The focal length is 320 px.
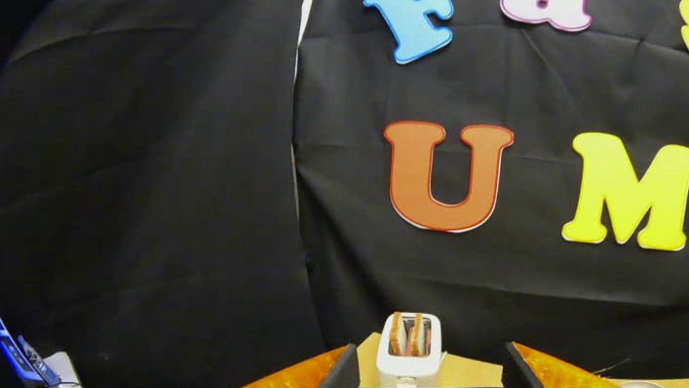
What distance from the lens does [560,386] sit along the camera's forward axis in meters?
0.073

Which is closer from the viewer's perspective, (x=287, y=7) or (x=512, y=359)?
(x=512, y=359)

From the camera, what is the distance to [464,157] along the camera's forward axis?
66.8 cm

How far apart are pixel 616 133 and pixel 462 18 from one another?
1.571 ft

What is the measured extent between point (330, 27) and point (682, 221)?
108.3 centimetres

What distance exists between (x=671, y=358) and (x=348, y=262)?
39.31 inches

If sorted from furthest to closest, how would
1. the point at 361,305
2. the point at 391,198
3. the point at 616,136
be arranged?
1. the point at 361,305
2. the point at 391,198
3. the point at 616,136

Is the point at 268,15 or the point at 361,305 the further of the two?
the point at 361,305

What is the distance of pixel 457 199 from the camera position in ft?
2.259

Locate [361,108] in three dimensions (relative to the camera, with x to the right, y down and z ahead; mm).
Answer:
(33, -250, 786)

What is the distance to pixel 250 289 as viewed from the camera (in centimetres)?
82.5

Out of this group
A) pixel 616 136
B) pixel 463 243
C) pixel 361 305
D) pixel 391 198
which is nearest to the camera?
pixel 616 136

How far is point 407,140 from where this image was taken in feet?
2.398

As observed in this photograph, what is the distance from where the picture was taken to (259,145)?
802 millimetres

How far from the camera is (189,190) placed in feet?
2.318

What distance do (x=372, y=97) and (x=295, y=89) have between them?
0.240 m

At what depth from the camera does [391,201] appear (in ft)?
2.535

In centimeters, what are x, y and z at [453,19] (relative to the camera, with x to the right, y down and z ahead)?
(22.3, -49.6, 62.1)

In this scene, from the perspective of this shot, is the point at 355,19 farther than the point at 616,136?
Yes

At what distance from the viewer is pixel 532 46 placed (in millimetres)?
538

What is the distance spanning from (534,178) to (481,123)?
0.614 feet

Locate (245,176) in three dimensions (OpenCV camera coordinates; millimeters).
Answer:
(-265, -53, 791)

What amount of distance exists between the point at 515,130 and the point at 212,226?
0.771 m
